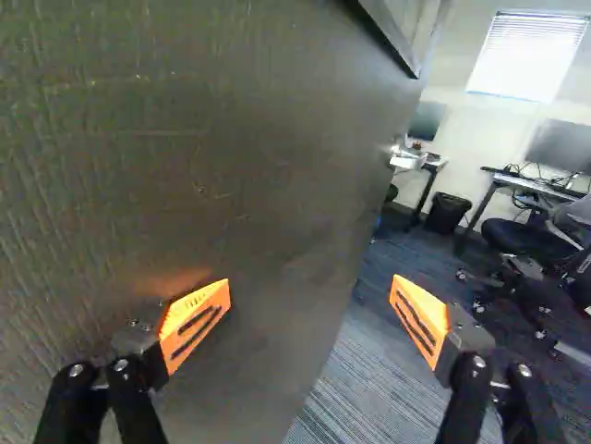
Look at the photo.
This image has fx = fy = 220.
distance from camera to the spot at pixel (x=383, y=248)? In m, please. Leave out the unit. 2.04
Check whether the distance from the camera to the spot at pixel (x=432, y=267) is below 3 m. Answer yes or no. Yes.
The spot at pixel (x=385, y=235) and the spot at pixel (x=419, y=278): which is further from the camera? spot at pixel (x=385, y=235)
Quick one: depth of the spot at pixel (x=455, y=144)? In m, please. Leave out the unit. 2.39
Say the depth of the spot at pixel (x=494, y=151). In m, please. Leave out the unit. 2.20
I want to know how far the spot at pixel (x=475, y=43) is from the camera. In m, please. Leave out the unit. 2.03
